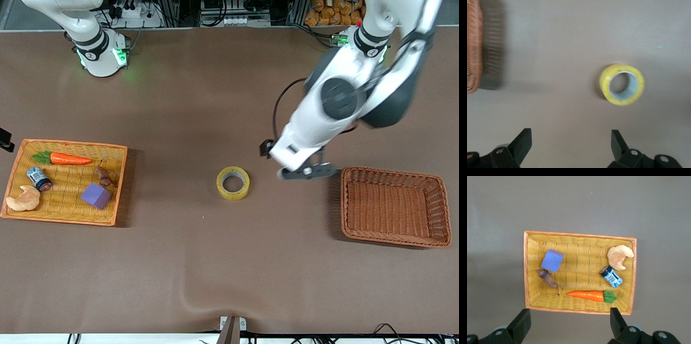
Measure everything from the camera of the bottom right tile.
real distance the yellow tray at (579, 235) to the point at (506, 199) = 32.4 centimeters
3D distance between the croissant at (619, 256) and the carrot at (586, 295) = 19.9 centimeters
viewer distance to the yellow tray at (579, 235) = 46.5 centimeters
